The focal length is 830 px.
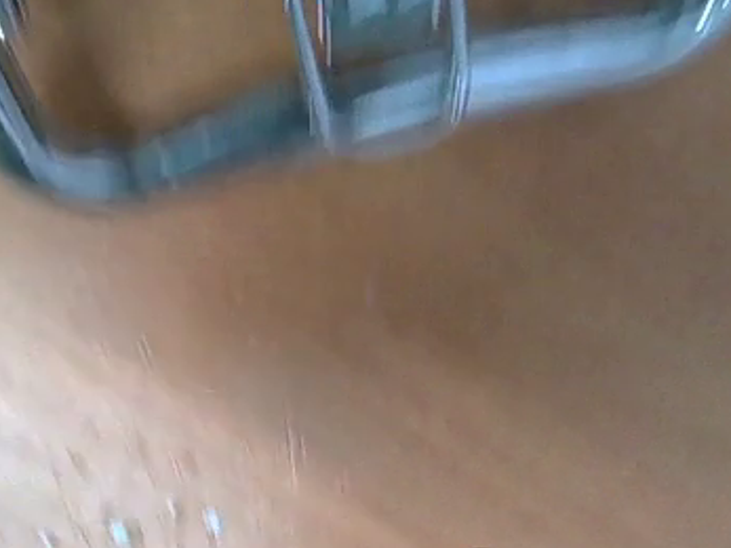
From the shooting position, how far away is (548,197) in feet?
0.411

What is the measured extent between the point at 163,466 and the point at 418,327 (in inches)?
1.80

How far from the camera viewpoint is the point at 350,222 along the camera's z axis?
12.3cm

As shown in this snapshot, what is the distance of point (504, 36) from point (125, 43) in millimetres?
51

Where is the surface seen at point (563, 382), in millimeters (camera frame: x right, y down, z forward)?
(30, 17, 132)

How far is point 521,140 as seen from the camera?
0.123 metres

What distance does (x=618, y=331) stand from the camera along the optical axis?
13.1 centimetres

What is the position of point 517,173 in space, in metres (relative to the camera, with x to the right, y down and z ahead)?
(0.021, -0.014, 0.124)

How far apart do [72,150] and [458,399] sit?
6.8cm

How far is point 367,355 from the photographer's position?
5.01 inches

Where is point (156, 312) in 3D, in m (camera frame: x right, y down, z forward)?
(-0.032, 0.006, 0.122)

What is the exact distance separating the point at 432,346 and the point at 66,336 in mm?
56

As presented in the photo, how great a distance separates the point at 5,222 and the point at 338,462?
0.207 ft

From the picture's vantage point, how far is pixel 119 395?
12.4 cm

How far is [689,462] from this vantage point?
137mm

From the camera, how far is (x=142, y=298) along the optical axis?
0.121 meters

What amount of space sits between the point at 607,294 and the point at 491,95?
0.038 metres

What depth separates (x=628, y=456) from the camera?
0.136m

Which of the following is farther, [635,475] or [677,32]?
[635,475]
